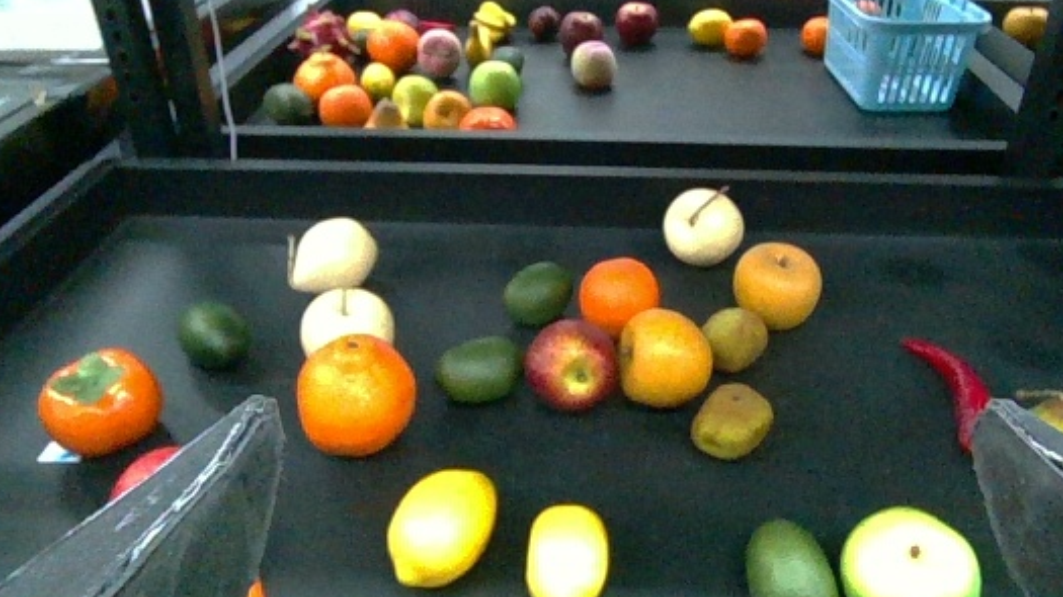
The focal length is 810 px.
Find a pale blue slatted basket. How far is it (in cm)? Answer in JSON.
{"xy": [900, 61], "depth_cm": 132.7}
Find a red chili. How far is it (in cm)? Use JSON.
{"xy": [952, 371], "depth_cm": 72.8}
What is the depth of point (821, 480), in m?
0.645
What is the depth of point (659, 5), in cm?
178.4
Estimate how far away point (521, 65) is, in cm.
151.3
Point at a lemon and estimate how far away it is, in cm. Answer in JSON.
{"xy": [444, 517], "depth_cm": 54.9}
